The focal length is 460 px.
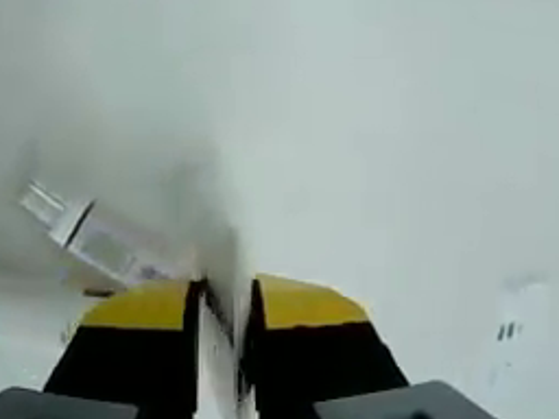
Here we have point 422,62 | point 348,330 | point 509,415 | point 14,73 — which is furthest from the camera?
point 509,415

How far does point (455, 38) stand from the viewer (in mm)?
270

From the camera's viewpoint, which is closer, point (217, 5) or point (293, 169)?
point (217, 5)

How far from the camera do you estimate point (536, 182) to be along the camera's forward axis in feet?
1.00

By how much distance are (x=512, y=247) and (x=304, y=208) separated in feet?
0.54

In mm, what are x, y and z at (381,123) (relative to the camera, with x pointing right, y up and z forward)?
(62, 50, 272)

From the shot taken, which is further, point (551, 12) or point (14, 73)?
point (551, 12)

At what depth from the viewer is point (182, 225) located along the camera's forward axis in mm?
265

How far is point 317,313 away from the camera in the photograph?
0.316ft

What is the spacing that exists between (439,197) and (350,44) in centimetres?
11.5

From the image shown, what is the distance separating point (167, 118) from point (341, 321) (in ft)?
0.62

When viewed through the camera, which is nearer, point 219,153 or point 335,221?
point 219,153

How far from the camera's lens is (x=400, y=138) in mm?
277

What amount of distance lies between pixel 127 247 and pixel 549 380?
38.5 centimetres

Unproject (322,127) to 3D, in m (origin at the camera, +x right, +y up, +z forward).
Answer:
(0.025, 0.047, 0.266)

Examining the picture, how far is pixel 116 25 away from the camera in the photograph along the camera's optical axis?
23.2 cm

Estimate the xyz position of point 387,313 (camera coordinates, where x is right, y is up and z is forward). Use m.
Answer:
(0.073, -0.073, 0.304)

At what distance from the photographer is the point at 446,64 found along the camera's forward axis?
0.27m

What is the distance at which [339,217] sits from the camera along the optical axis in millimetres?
281

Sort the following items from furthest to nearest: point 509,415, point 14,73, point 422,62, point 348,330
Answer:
point 509,415 → point 422,62 → point 14,73 → point 348,330

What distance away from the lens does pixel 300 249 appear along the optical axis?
28.1 centimetres

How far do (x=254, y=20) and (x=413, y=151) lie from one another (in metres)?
0.13

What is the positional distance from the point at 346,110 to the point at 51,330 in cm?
21.0
